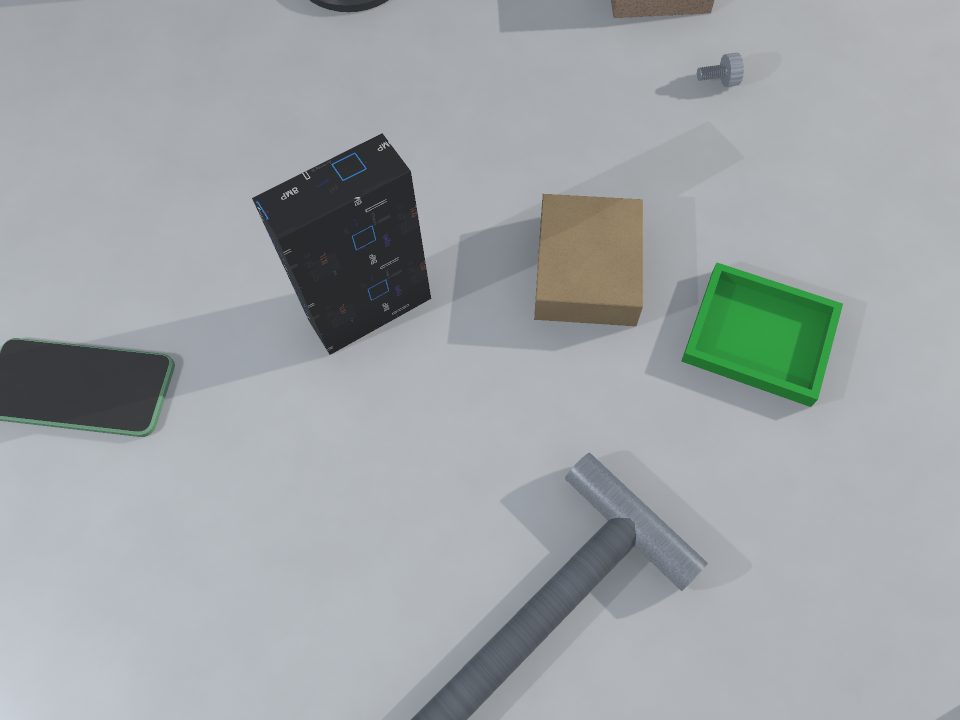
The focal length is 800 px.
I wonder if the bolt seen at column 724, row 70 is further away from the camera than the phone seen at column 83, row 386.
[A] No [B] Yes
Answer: B
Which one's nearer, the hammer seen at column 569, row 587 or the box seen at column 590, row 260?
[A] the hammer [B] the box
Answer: A
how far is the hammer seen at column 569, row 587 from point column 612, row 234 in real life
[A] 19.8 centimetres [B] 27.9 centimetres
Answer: B
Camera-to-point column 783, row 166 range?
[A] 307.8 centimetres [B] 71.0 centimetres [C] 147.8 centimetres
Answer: B
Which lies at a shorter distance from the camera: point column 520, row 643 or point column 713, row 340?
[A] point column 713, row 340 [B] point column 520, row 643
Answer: B
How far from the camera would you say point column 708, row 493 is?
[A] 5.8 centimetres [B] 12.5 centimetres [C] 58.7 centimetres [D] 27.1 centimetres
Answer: C
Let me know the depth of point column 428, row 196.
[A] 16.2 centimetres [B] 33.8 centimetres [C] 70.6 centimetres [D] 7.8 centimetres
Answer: C
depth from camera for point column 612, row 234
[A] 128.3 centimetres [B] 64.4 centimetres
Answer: B
